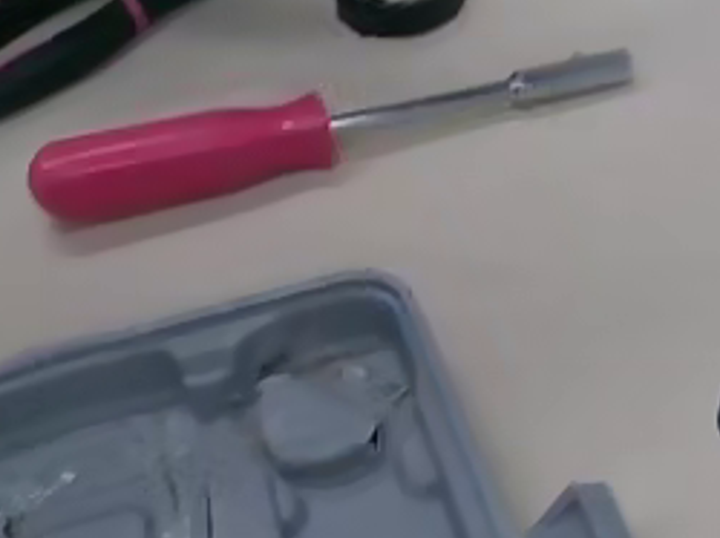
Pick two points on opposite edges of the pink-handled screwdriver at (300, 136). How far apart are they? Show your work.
Actual size ≈ 17.9 cm
Opposite edges: (33, 190), (632, 71)
Apparent size = √((632 - 33)² + (190 - 71)²) = 611 px
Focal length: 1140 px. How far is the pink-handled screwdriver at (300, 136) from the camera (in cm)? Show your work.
Distance = focal length · actual size / apparent size = 1140 · 17.9 / 611 = 33.4 cm
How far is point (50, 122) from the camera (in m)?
0.379
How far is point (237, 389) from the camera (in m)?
0.274
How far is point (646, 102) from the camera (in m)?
0.331
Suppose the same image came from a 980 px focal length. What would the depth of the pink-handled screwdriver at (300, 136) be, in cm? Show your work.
Distance = focal length · actual size / apparent size = 980 · 17.9 / 611 = 28.7 cm
